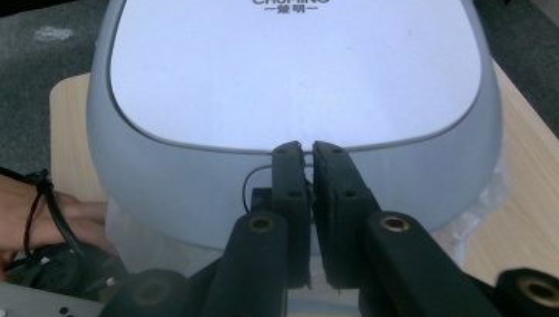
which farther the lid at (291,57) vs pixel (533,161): Pixel (533,161).
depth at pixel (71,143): 42 cm.
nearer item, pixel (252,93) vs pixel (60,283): Pixel (252,93).
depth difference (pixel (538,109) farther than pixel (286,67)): 103 cm.
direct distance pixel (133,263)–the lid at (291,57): 12 cm.
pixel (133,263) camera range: 16 cm.
